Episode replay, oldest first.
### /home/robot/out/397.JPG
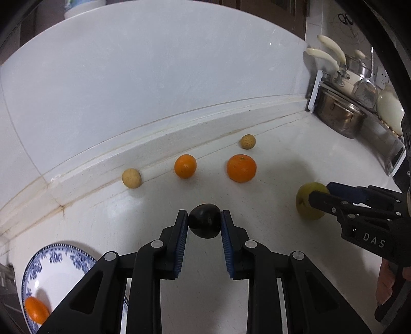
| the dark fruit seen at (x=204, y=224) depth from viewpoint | 4.4 inches |
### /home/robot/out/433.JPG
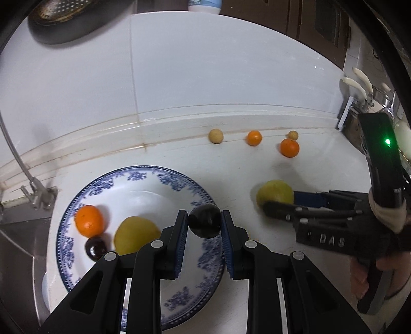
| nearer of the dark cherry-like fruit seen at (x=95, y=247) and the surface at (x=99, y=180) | the dark cherry-like fruit seen at (x=95, y=247) |
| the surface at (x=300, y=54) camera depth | 9.4 inches |
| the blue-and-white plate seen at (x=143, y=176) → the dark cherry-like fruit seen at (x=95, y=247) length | 4.8 inches |
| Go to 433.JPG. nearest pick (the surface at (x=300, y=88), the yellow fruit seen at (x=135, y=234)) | the yellow fruit seen at (x=135, y=234) |
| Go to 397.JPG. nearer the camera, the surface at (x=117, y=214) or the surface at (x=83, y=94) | the surface at (x=83, y=94) |
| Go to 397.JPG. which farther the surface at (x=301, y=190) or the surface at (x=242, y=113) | the surface at (x=242, y=113) |
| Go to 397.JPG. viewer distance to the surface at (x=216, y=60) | 7.8 inches |
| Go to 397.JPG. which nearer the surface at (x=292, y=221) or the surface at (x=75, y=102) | the surface at (x=75, y=102) |
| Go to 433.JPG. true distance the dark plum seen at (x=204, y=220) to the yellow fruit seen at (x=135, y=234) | 2.6 inches |
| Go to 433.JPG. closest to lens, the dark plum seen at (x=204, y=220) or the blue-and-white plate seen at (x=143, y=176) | the dark plum |
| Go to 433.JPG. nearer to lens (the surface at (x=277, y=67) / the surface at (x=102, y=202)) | the surface at (x=102, y=202) |
